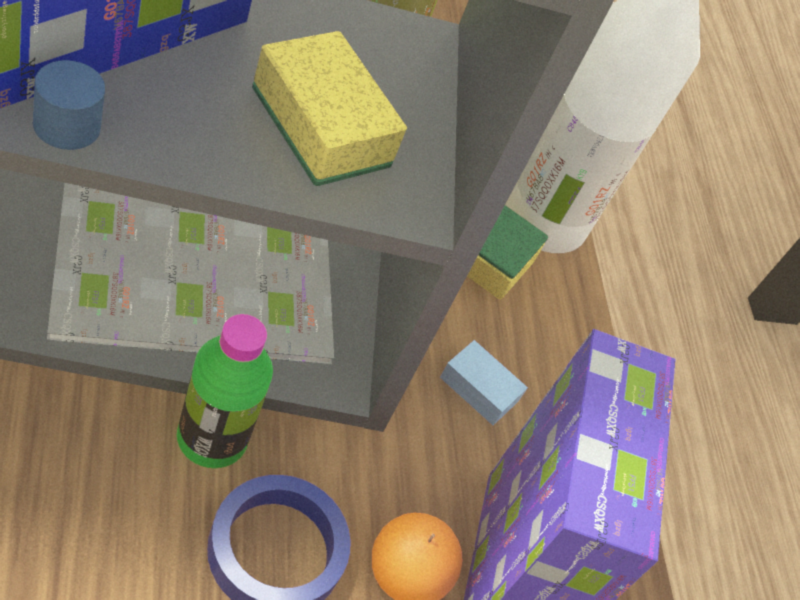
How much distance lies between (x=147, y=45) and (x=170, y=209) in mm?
226

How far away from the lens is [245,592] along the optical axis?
2.654 ft

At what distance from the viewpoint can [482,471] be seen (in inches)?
37.36

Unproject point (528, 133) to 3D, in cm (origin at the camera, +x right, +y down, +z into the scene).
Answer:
(7.4, -9.6, 67.7)

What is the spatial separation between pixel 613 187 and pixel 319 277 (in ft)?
0.917

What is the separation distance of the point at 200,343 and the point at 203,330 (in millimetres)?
13

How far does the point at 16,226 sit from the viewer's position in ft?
3.092

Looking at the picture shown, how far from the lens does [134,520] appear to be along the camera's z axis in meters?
0.843

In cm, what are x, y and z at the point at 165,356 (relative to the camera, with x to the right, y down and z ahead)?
(-18.1, 4.4, 91.0)

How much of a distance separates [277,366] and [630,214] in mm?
1745

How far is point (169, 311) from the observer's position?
92.4cm

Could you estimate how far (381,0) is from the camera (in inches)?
40.92

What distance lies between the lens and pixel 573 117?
0.999 meters

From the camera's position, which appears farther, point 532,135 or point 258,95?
point 258,95

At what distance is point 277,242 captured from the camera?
99.4 centimetres

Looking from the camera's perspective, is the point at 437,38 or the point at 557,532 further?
the point at 437,38

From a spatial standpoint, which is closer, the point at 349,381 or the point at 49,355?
the point at 49,355
